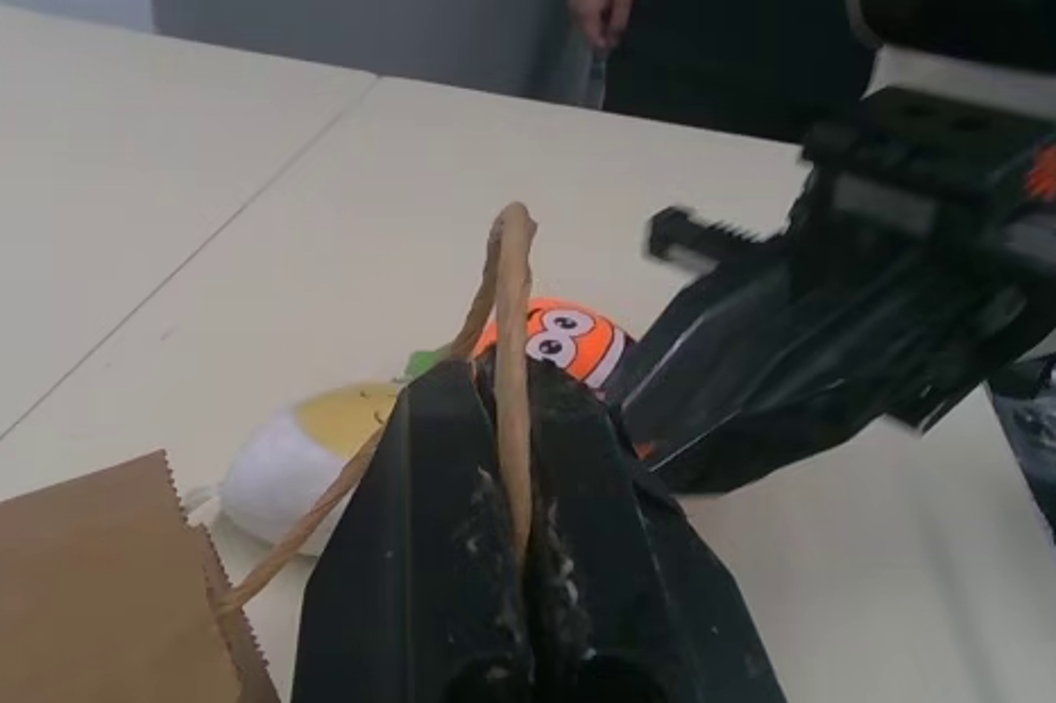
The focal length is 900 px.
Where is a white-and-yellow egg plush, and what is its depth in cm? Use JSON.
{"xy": [291, 461], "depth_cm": 27.1}
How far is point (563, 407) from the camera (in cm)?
7.6
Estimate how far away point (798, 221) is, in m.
0.16
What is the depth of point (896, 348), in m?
0.14
